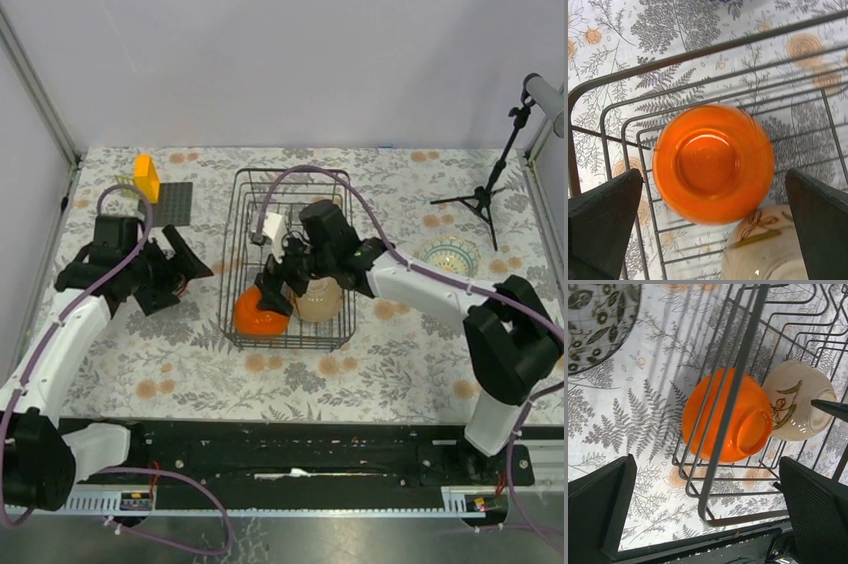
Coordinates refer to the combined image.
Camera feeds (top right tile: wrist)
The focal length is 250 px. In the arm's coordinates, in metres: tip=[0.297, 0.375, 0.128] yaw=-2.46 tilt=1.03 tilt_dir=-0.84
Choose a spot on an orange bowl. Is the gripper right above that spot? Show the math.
Orange bowl: pixel (713, 163)
Spot straight below the gripper: (718, 175)
Error right in the image: about -0.003 m
Error up in the image: about 0.009 m
Image right, in the arm's axes = (cos(yaw), sin(yaw)) = (cos(-2.46), sin(-2.46)) = (-0.777, -0.630)
Image up, in the arm's axes = (-sin(yaw), cos(yaw)) = (0.630, -0.777)
Move = error right * image right + error up * image up = -0.003 * (-0.777, -0.630) + 0.009 * (0.630, -0.777) = (0.008, -0.005) m
Goal = tip + move = (0.297, 0.375) + (0.008, -0.005) = (0.305, 0.370) m
Length of the move = sqrt(0.008^2 + (-0.005)^2) = 0.009 m
Lined up (within 0.02 m)? 0.009 < 0.02, so yes
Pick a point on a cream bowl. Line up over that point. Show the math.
Cream bowl: pixel (765, 245)
Spot straight below the gripper: (718, 175)
Error right in the image: about 0.034 m
Error up in the image: about -0.051 m
Image right, in the arm's axes = (cos(yaw), sin(yaw)) = (cos(-2.46), sin(-2.46)) = (-0.777, -0.630)
Image up, in the arm's axes = (-sin(yaw), cos(yaw)) = (0.630, -0.777)
Move = error right * image right + error up * image up = 0.034 * (-0.777, -0.630) + (-0.051) * (0.630, -0.777) = (-0.059, 0.018) m
Goal = tip + move = (0.297, 0.375) + (-0.059, 0.018) = (0.238, 0.393) m
Length of the move = sqrt((-0.059)^2 + 0.018^2) = 0.062 m
Already lined up (within 0.02 m)? 0.062 >= 0.02, so no
